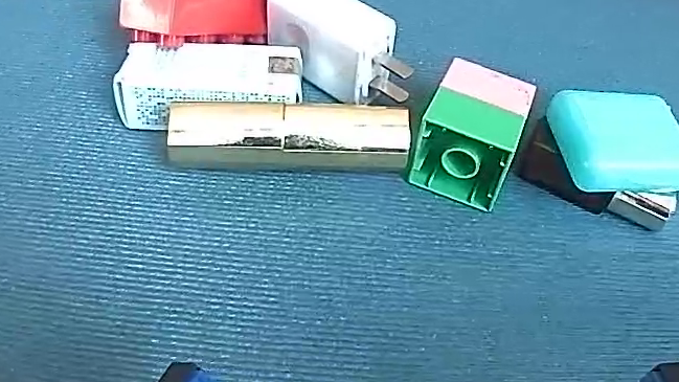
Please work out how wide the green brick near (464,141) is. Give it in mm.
33 millimetres

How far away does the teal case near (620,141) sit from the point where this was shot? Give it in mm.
209 millimetres

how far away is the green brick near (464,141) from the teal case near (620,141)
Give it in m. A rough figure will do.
0.05 metres

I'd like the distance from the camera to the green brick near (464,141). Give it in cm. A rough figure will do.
21 centimetres

